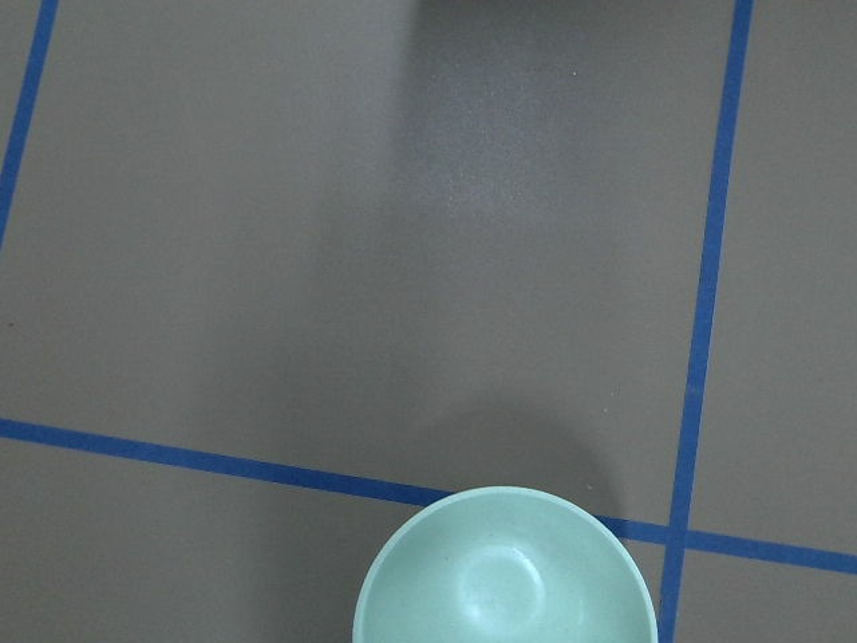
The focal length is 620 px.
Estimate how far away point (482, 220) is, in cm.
34.9
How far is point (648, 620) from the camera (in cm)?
27.4
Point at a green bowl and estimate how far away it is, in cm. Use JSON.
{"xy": [496, 563], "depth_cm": 32.4}
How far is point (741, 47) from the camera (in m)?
0.356
